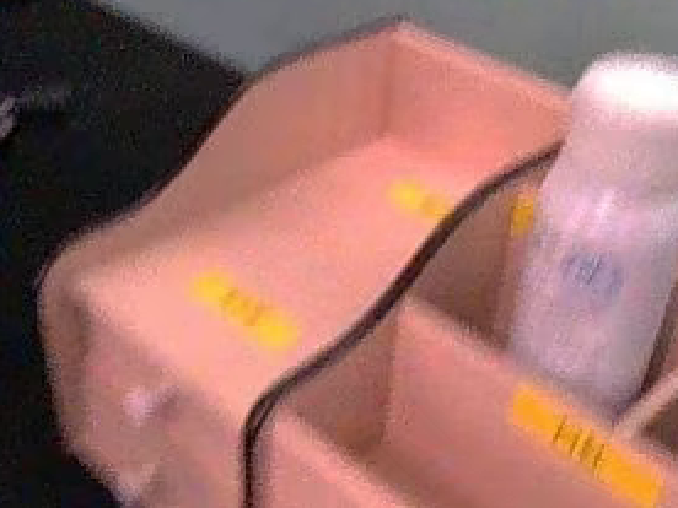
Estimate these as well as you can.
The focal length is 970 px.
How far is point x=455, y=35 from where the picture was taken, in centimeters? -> 56.3
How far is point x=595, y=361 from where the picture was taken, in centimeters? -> 28.5
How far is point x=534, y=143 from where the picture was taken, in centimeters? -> 39.3
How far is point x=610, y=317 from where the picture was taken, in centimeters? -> 27.6
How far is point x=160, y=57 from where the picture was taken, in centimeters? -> 72.0
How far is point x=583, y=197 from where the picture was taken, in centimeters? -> 26.4
